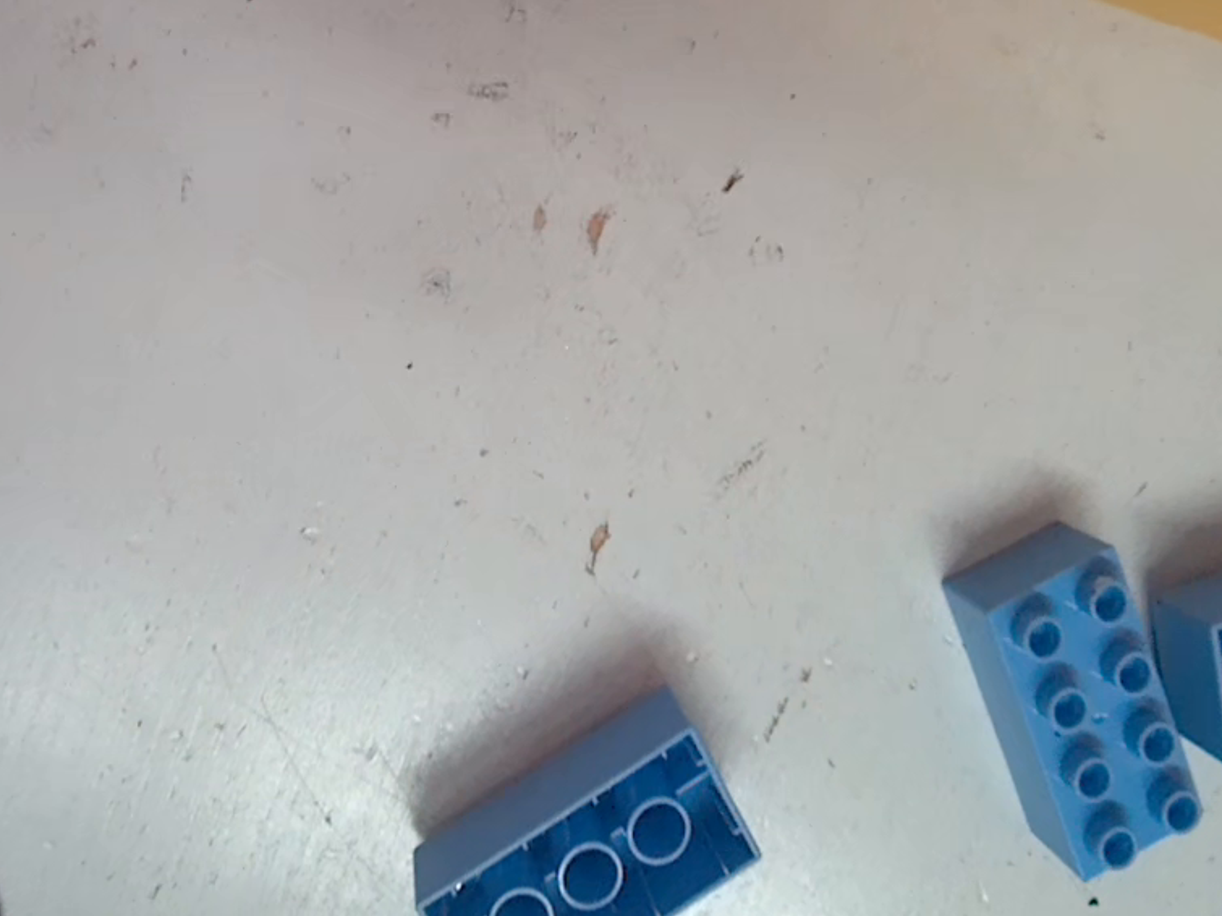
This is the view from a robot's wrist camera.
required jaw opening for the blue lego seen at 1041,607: 3.5 centimetres.
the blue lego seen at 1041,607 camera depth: 22.9 centimetres.
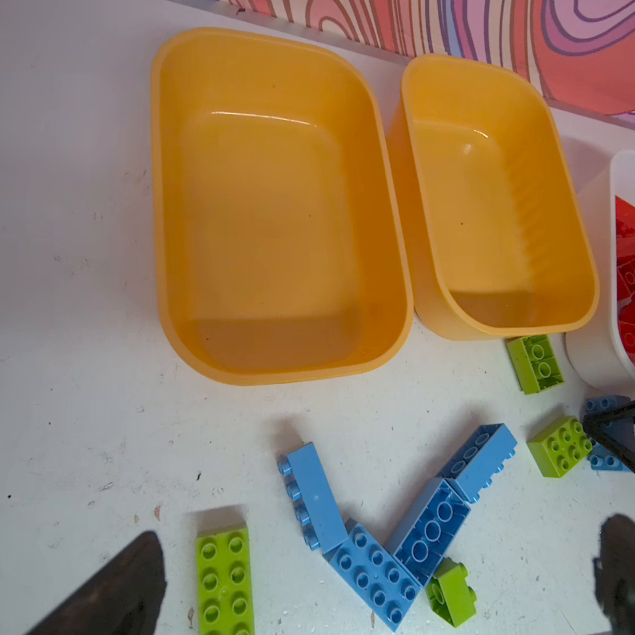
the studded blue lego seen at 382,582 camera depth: 26.3 centimetres.
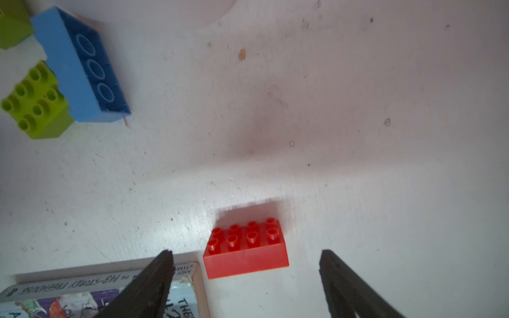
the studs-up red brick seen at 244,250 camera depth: 13.7 centimetres.
